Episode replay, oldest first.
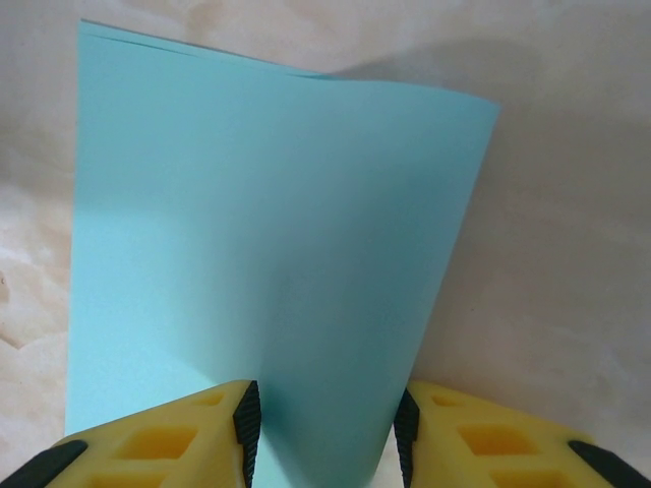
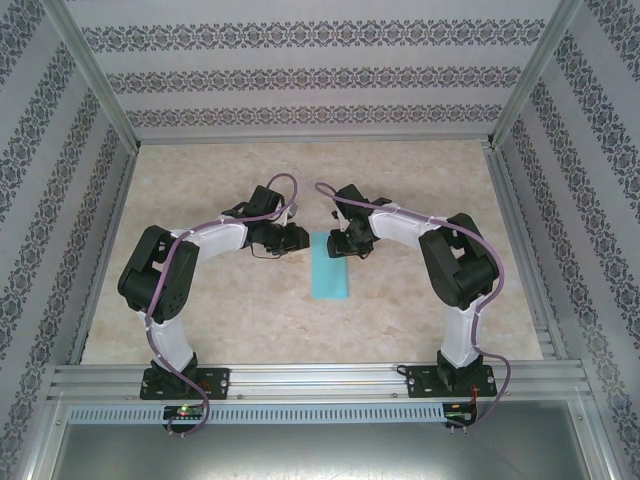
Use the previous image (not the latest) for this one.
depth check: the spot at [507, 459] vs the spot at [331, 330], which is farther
The spot at [331, 330] is deeper.

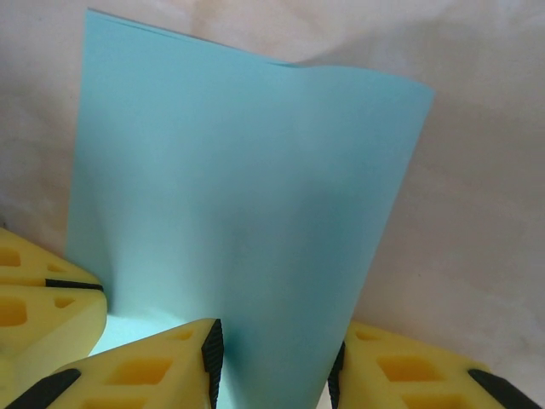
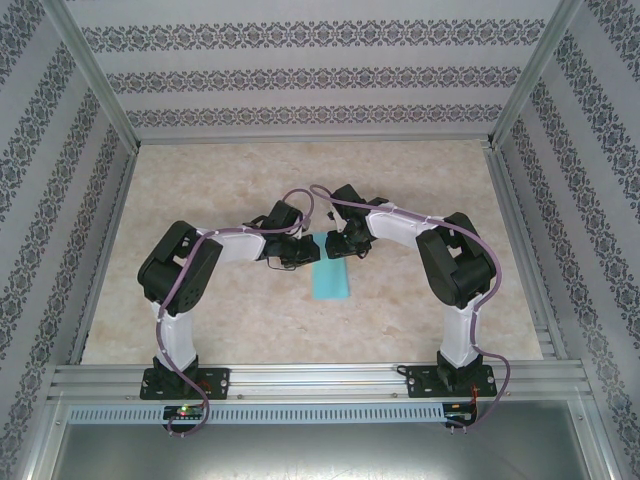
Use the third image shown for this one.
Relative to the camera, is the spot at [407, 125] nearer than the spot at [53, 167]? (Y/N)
Y.

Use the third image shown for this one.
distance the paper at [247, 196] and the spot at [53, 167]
It comes to 2.4 in.

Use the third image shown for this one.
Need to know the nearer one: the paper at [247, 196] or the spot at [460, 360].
The spot at [460, 360] is nearer.

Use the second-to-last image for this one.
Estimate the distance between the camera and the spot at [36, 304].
I'd estimate 3.3 in.

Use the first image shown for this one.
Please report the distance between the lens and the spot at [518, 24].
Approximately 2.8 in.

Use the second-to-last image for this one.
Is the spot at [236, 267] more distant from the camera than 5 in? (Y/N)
N.

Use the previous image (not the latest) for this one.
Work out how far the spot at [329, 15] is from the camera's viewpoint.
The camera is 2.9 in from the spot at [329, 15].

